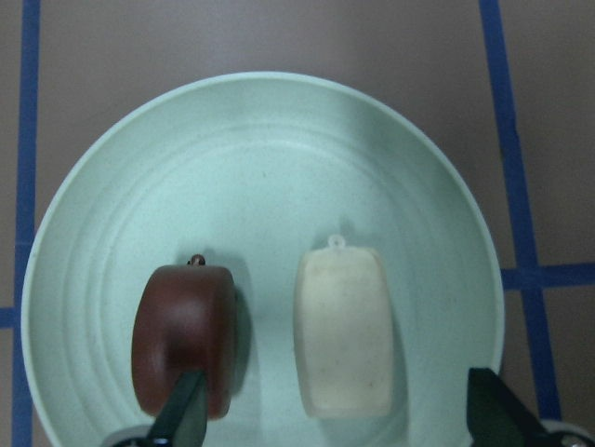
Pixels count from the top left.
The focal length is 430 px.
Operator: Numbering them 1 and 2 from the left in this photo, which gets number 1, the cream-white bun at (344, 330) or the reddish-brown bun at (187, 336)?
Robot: the reddish-brown bun
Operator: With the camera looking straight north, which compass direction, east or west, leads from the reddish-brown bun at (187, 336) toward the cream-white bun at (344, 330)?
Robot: east
